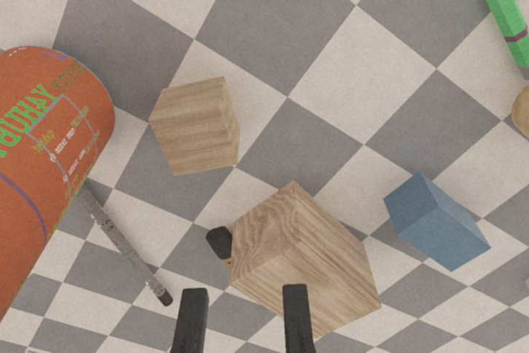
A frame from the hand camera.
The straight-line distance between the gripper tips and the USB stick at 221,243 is 0.083 meters.
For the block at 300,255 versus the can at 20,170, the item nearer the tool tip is the block.
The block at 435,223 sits 0.103 meters from the gripper's fingertips.
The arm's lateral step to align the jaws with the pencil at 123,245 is 0.074 meters to the left.
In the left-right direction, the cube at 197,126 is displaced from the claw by 0.018 meters to the left.
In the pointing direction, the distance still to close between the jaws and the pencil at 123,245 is 0.069 meters.
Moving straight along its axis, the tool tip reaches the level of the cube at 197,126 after 0.049 meters.
